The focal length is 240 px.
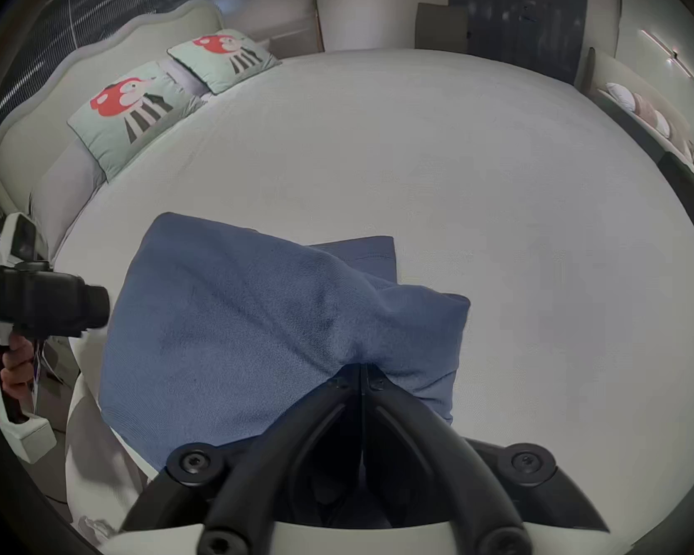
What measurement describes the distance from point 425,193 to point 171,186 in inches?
13.88

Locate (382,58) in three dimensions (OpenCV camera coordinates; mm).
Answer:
(105, -753, 574)

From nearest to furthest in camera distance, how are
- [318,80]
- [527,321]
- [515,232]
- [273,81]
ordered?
[527,321]
[515,232]
[318,80]
[273,81]

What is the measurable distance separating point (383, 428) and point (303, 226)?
0.508 ft

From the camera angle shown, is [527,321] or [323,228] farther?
[323,228]

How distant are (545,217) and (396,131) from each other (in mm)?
197

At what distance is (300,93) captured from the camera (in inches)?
15.62

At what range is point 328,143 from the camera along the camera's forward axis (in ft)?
0.828

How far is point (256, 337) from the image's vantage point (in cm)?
12.3

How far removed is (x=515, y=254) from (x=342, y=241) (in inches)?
5.15

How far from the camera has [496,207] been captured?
169 mm

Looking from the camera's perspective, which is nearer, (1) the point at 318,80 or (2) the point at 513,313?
(2) the point at 513,313

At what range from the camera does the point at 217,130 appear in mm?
362

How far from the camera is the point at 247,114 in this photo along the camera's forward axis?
15.00 inches

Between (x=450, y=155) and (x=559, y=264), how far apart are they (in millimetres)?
156

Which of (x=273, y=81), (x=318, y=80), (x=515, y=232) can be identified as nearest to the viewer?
(x=515, y=232)

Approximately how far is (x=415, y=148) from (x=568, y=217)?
176mm

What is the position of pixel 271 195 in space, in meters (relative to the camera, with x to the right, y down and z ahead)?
(-0.074, -0.079, 0.214)

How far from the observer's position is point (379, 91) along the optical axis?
0.342m

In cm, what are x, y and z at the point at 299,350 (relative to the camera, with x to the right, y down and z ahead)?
(-2.4, 3.7, 11.4)

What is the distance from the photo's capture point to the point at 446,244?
159mm

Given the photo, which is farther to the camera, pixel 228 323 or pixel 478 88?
pixel 478 88

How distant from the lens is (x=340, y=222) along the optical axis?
18.2cm
